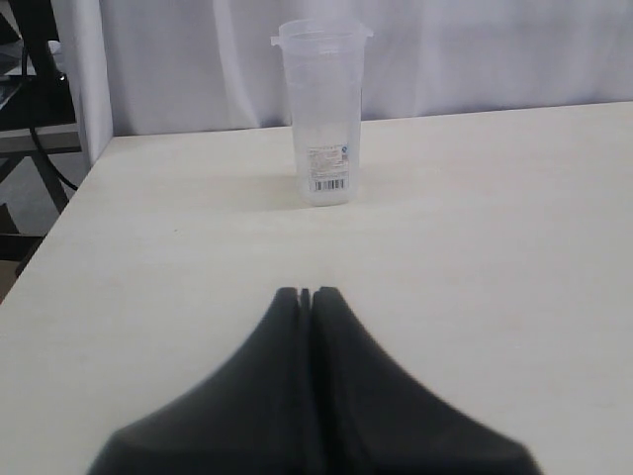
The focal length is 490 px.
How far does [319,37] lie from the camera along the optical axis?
1.530 feet

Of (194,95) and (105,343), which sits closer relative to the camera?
(105,343)

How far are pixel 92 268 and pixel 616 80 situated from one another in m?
0.706

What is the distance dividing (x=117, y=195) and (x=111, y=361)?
0.240 m

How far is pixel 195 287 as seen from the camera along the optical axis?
40.6 cm

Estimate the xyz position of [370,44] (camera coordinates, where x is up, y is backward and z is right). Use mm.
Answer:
(218, -623, 71)

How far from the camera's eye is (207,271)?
1.384 ft

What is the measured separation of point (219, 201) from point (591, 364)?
0.362 m

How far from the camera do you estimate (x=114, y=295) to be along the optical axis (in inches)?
15.89

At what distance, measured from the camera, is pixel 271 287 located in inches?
15.79

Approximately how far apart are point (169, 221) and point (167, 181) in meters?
0.084

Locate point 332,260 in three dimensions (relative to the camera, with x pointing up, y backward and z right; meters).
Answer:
(-0.040, -0.426, 0.016)

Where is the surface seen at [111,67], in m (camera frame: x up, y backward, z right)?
(0.186, -0.620, -0.256)

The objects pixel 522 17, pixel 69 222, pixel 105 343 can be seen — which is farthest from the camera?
pixel 522 17

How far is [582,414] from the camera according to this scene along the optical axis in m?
0.295

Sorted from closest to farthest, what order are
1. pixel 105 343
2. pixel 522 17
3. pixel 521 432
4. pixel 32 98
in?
1. pixel 521 432
2. pixel 105 343
3. pixel 522 17
4. pixel 32 98

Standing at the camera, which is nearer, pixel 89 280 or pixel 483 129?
pixel 89 280

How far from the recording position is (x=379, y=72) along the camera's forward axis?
644mm

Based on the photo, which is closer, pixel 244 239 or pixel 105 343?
pixel 105 343

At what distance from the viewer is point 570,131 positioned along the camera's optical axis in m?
0.618

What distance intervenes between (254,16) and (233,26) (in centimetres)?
2.8

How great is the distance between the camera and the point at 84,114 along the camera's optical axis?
0.605 m

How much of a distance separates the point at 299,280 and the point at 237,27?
0.349 meters
